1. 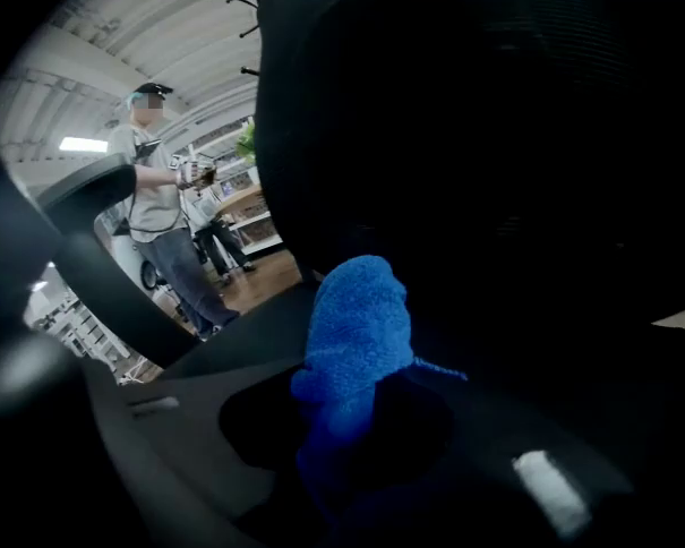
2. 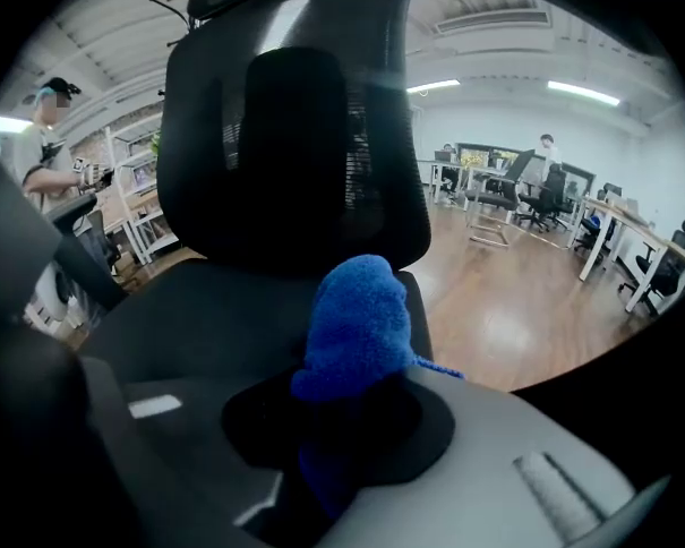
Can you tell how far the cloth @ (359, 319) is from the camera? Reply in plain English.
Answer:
Around 3.5 inches.
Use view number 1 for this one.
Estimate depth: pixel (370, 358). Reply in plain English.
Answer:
2.8 inches or so.
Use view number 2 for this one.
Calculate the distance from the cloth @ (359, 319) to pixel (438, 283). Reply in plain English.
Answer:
I'd say 45.9 inches.
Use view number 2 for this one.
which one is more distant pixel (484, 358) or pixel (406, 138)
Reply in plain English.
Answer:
Pixel (484, 358), I'd say.
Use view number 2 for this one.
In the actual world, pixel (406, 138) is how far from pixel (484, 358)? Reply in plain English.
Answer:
About 35.3 inches.
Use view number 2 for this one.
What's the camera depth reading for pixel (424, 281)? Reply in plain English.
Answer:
It's about 43.4 inches away.
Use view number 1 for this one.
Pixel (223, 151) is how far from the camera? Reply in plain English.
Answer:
Roughly 83.0 inches from the viewpoint.
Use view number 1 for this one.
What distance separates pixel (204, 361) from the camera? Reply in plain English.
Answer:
The camera is 4.9 inches from pixel (204, 361).
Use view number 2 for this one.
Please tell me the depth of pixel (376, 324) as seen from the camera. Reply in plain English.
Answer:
Roughly 3.5 inches from the viewpoint.
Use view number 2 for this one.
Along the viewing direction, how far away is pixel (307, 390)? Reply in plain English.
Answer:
I'd estimate 3.0 inches.
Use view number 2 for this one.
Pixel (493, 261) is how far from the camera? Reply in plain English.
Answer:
48.2 inches, roughly.
